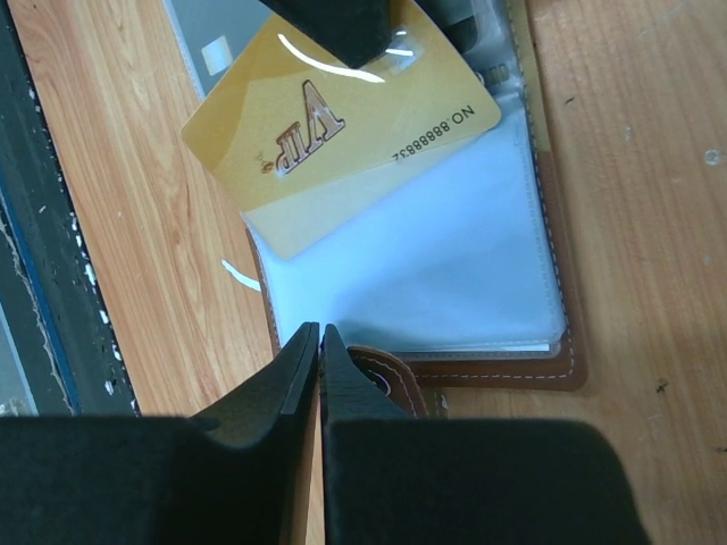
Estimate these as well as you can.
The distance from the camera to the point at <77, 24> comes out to 20.6 centimeters.
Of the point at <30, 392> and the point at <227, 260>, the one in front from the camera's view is the point at <227, 260>.
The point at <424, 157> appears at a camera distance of 12.6 centimeters.
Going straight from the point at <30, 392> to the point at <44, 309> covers 7.6 centimeters.
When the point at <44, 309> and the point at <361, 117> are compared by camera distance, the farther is the point at <44, 309>.
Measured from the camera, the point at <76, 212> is 23.9 centimeters away.
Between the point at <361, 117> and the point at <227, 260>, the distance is 8.9 centimeters.
